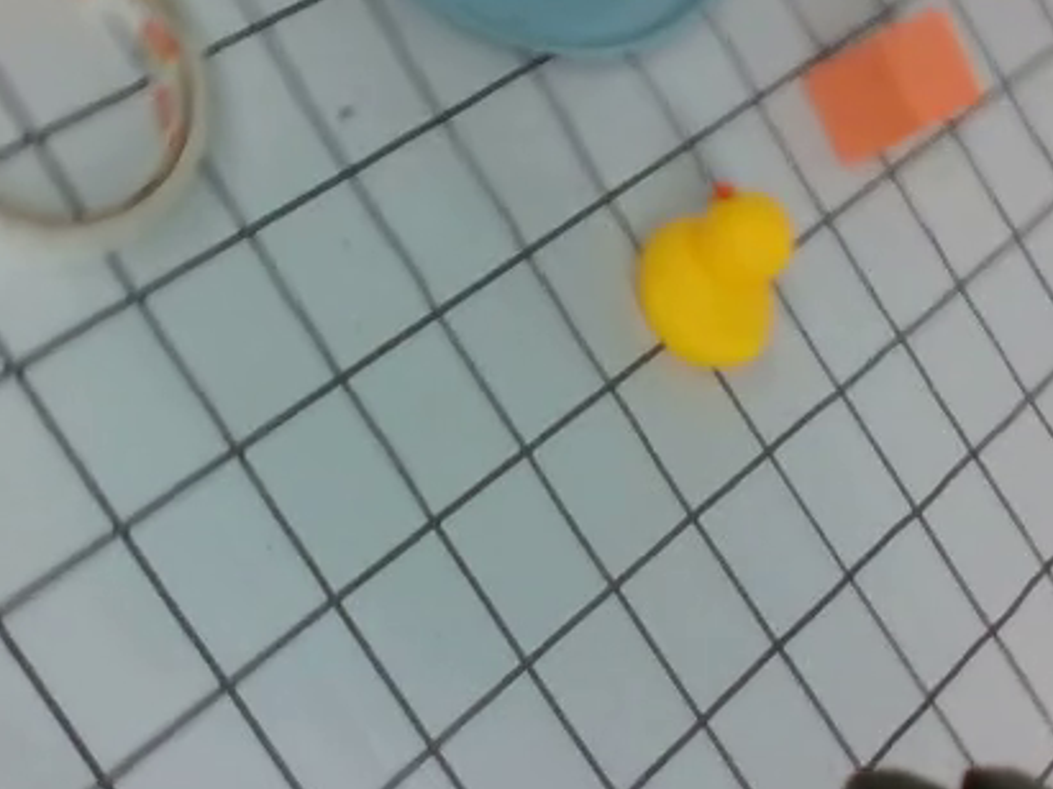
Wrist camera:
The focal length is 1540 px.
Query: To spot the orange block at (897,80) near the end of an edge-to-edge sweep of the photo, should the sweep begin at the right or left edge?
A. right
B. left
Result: B.
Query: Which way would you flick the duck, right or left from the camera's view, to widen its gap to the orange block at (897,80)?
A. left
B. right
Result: A.
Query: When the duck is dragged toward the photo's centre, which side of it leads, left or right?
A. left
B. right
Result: A.
